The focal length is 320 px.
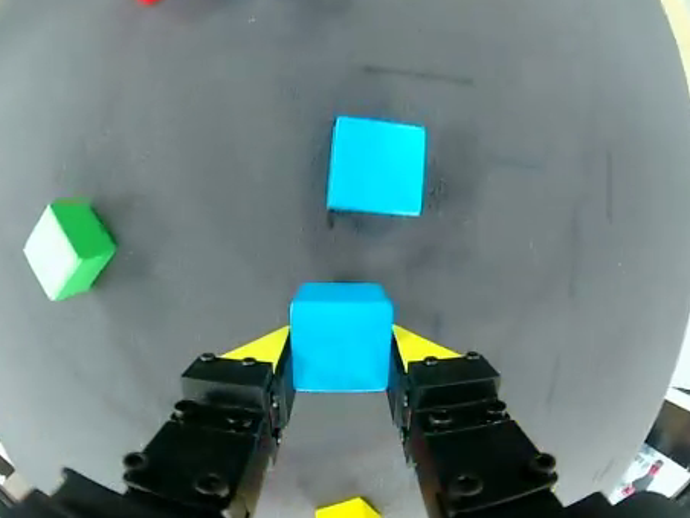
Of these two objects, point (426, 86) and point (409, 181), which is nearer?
point (409, 181)

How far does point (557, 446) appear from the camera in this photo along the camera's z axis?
0.167 metres

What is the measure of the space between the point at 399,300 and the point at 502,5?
167 mm

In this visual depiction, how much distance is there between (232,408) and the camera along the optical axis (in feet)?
0.223

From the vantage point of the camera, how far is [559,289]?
0.145 m

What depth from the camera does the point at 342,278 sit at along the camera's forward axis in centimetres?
13.4

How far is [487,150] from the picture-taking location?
0.131m

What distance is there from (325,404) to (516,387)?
10.3 cm

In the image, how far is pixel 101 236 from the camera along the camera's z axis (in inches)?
4.57

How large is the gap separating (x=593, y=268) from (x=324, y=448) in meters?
0.177

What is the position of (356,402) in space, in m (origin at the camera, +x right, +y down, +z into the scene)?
(0.005, 0.069, 0.144)

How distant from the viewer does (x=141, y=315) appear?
0.130m

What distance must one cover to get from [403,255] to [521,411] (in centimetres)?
12.5

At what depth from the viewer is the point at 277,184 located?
126mm

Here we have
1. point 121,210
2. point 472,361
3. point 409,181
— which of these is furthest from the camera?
point 121,210

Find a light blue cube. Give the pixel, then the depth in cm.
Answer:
(339, 336), 9.1 cm

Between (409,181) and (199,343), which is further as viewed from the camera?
(199,343)

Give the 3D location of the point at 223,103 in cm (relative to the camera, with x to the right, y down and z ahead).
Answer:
(-5.3, -6.5, 11.9)
